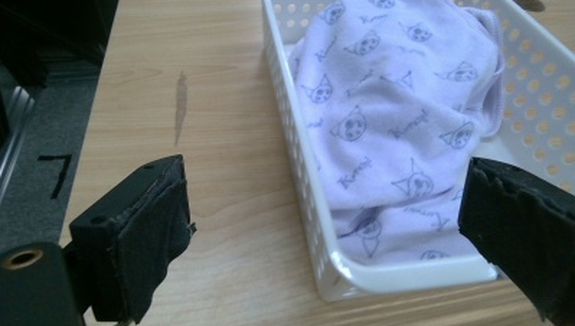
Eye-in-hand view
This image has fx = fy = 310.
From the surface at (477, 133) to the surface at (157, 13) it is 34.9 cm.
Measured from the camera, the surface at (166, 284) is 18.9 cm away.
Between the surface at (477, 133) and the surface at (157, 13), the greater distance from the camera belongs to the surface at (157, 13).
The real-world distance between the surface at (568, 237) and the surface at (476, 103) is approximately 22.9 cm.
